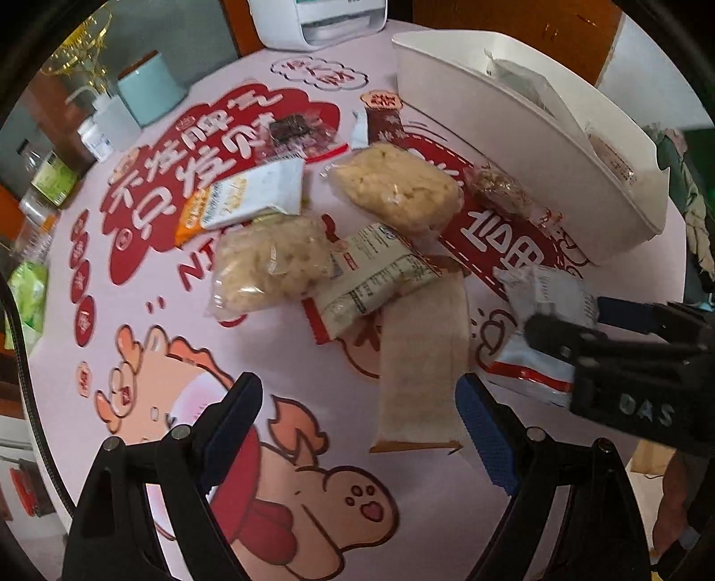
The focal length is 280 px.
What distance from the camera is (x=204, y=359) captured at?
180 mm

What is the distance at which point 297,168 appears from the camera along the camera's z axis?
184 millimetres

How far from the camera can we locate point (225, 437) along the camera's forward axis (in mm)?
76

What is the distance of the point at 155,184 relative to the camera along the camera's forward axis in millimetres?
252

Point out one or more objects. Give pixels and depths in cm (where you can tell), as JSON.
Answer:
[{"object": "white appliance", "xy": [318, 18]}, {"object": "teal canister", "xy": [150, 90]}, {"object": "white bin", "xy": [528, 148], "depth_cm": 17.1}, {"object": "long beige packet", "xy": [423, 363], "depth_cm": 16.2}, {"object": "yellow puffed-rice block", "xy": [398, 188], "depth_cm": 17.8}, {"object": "orange-white sachet", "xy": [242, 202], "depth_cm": 17.9}]

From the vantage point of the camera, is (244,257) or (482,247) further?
(482,247)

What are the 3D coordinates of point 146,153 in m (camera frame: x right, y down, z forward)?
(-0.323, -0.231, 0.284)

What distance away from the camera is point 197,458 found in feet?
0.202

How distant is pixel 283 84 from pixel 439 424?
1.492ft

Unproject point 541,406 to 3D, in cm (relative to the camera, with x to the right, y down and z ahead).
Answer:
(13.3, 7.4, 15.4)

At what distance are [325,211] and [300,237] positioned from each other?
2.40 inches

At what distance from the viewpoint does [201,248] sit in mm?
211

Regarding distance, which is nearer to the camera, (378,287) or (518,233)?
(378,287)

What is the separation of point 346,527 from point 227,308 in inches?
6.50

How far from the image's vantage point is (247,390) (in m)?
0.096

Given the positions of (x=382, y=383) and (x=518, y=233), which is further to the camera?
(x=518, y=233)

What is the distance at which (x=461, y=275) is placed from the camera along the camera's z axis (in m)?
0.177

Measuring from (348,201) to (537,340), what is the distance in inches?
6.80
